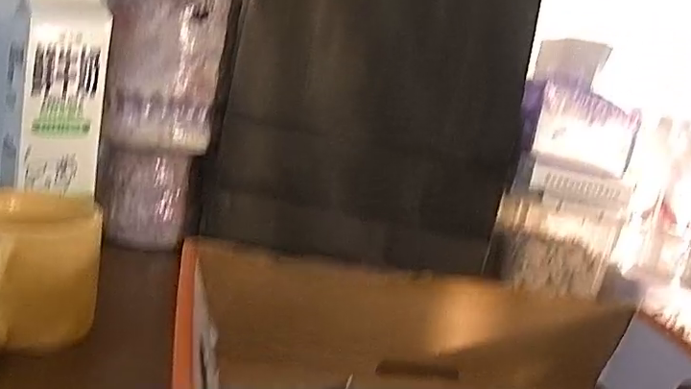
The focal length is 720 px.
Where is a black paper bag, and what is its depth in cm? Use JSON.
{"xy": [370, 127], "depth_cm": 61.2}
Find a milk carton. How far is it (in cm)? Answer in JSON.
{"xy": [66, 22], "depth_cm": 52.9}
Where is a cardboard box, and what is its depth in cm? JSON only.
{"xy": [264, 322], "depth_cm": 45.6}
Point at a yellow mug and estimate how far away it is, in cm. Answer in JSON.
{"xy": [24, 248], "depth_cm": 38.7}
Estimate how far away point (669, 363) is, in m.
0.44
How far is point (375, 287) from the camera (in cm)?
45.7
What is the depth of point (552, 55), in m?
0.65
